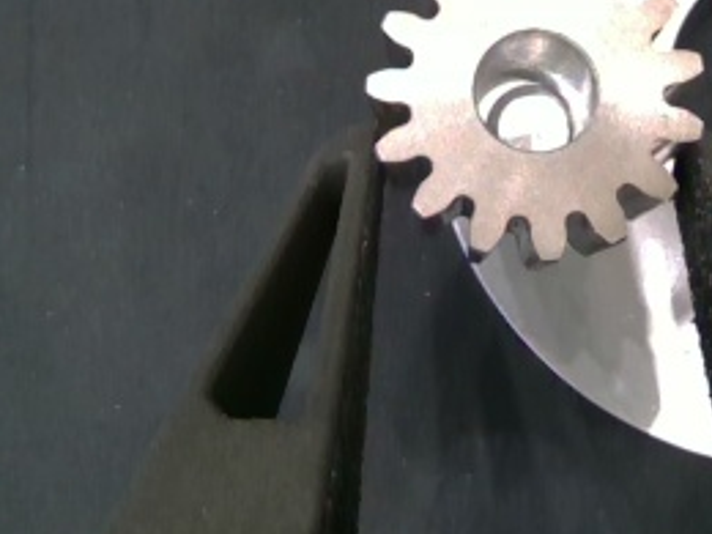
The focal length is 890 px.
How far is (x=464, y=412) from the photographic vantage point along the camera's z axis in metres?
0.17

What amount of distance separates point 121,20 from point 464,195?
91 millimetres

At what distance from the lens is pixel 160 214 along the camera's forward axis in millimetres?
170

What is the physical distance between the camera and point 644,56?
0.11 meters

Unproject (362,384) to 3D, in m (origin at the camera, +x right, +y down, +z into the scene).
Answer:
(0.001, 0.012, 0.094)

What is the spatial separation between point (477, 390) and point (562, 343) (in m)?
0.02

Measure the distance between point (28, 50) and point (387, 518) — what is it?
110mm

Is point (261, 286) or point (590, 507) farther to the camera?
point (590, 507)

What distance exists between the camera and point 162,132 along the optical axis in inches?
6.68

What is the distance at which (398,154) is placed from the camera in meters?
0.11

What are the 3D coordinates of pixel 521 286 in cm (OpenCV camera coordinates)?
(3.0, 0.3, 16.0)

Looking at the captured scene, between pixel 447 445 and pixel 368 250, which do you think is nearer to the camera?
pixel 368 250

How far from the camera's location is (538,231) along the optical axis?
0.351 ft

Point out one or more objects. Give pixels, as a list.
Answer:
- carrier pins (518,116)

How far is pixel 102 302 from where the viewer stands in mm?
172

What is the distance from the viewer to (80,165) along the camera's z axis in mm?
171

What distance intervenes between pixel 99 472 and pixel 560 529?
0.09 meters

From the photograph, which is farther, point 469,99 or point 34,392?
point 34,392
